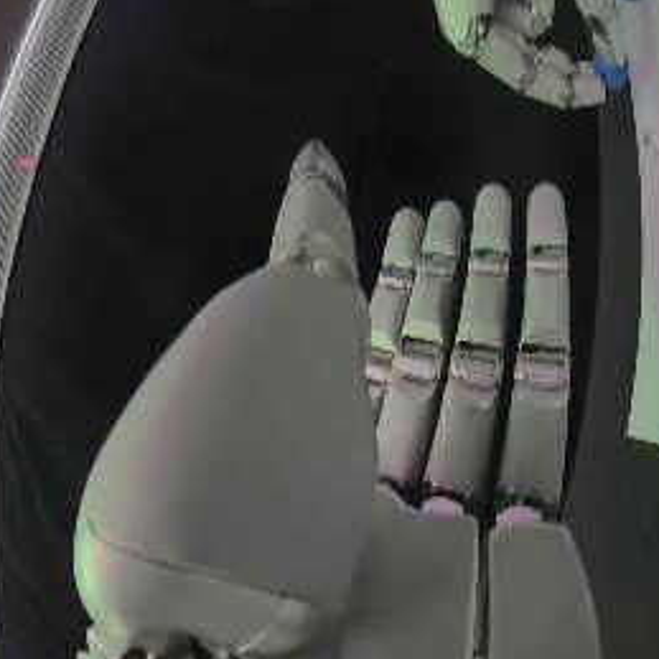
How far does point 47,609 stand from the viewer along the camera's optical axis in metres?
0.738

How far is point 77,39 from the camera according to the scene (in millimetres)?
1012

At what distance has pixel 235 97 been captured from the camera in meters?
0.761

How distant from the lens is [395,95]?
2.157 feet

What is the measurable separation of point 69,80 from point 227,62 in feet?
2.761

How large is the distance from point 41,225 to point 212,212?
749 millimetres

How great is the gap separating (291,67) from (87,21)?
1.150 m

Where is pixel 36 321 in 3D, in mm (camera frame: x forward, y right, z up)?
(870, -928, -6)

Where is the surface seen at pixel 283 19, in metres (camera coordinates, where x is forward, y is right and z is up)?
(0.754, -0.108, 0.643)

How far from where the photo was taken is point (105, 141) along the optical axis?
0.873 meters

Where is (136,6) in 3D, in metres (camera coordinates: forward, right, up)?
(0.946, -0.717, 0.966)

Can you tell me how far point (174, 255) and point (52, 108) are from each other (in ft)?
3.181

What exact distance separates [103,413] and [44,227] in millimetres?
616

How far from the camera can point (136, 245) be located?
0.786 meters

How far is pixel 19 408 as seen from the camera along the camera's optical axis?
0.852 metres

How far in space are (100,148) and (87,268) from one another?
0.323 meters

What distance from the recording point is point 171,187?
776 mm

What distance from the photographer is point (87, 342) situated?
2.611 ft
